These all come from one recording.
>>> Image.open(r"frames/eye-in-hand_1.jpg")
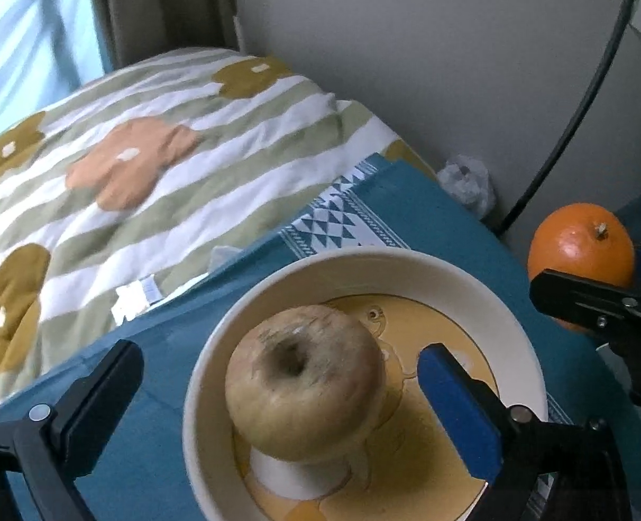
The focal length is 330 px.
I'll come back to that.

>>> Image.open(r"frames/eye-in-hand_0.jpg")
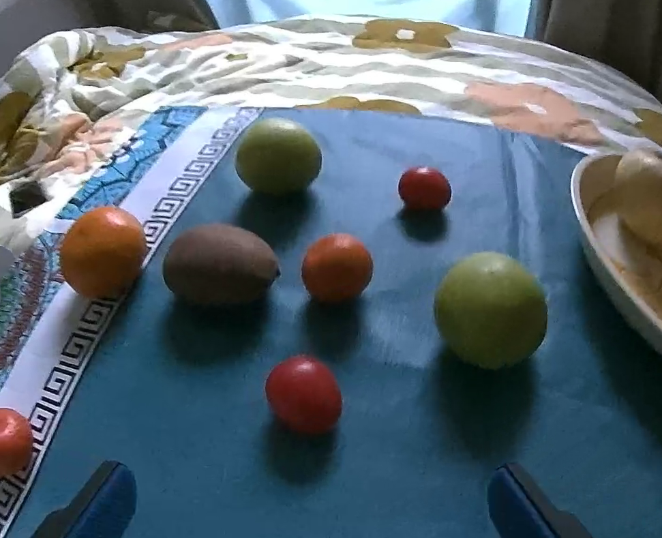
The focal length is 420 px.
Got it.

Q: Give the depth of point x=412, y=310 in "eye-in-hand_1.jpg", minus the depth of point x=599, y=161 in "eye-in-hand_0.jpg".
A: -5.1 cm
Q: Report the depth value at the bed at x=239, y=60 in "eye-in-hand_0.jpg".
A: 95.6 cm
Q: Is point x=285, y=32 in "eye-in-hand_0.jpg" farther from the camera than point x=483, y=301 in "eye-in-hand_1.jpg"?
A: yes
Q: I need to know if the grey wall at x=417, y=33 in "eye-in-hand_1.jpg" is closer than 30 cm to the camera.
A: no
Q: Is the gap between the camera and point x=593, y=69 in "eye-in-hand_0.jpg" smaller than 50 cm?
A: no
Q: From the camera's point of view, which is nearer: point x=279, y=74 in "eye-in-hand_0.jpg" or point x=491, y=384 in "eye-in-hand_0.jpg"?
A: point x=491, y=384 in "eye-in-hand_0.jpg"
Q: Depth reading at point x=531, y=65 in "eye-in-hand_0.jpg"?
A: 87.7 cm
